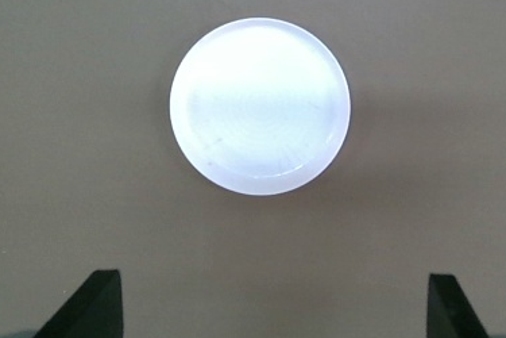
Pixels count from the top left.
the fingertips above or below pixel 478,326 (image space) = above
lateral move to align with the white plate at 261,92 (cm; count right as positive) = -4
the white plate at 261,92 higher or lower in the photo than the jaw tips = higher
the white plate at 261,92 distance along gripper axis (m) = 0.39
